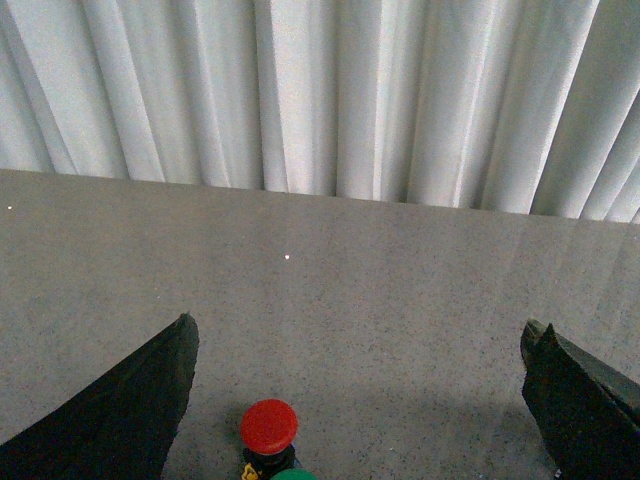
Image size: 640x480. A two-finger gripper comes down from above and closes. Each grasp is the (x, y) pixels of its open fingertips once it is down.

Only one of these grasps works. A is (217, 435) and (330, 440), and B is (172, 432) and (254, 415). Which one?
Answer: A

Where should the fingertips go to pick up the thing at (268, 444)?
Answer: [[229, 457], [313, 442]]

